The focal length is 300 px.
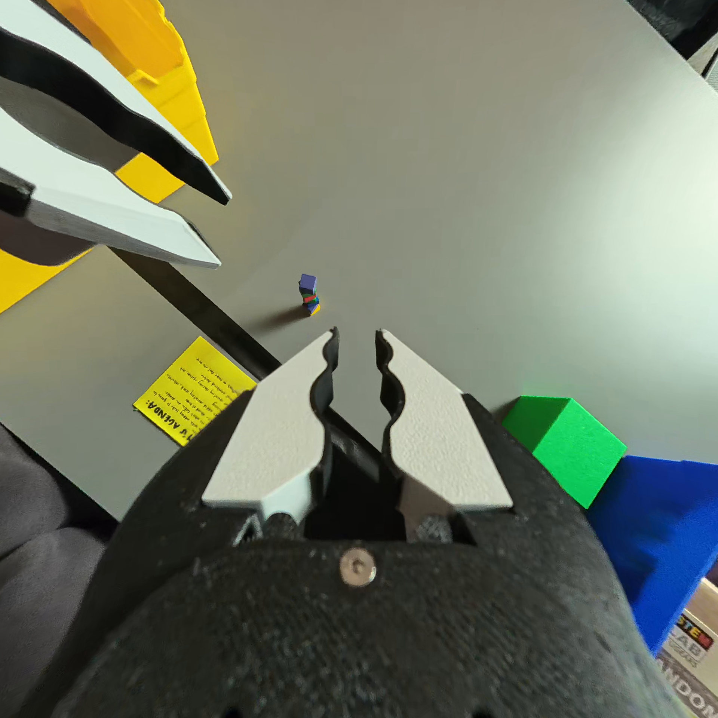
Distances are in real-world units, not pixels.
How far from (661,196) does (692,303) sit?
4.88 inches

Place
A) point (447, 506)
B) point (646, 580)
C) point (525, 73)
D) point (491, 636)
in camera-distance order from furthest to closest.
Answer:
point (525, 73) → point (646, 580) → point (447, 506) → point (491, 636)

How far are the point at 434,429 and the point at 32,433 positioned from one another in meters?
0.33

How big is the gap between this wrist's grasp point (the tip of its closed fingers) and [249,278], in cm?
16.8

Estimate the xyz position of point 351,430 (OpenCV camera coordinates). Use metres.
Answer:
(-0.007, 0.065, 0.276)

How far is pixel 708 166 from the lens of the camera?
1.135 ft

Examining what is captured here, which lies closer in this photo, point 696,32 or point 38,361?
point 38,361

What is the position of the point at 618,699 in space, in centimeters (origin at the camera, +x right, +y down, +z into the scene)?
(3.3, 4.3, 3.8)

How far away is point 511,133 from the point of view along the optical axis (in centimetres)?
32.0

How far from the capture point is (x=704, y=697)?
18.5 centimetres

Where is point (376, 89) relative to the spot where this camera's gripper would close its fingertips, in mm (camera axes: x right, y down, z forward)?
(17, -259, 152)

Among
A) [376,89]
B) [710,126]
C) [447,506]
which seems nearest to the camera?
[447,506]

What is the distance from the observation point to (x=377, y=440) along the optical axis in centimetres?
27.6

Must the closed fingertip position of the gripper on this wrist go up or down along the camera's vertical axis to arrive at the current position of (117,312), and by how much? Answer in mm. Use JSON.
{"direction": "up", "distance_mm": 26}

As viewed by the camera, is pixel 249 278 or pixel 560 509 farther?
pixel 249 278

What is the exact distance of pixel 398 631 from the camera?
0.04 meters

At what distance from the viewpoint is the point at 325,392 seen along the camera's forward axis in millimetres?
105

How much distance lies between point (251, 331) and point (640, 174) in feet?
1.48

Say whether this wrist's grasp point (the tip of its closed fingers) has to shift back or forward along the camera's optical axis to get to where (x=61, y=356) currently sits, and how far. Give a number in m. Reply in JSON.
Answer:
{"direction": "forward", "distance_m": 0.096}

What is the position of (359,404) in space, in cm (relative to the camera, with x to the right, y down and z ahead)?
(0.1, 4.2, 27.7)

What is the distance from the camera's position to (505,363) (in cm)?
29.8

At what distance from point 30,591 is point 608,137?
64.1cm

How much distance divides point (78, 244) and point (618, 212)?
1.505ft

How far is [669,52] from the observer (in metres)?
0.35

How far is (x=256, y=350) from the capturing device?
10.61 inches

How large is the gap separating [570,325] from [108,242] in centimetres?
36.8
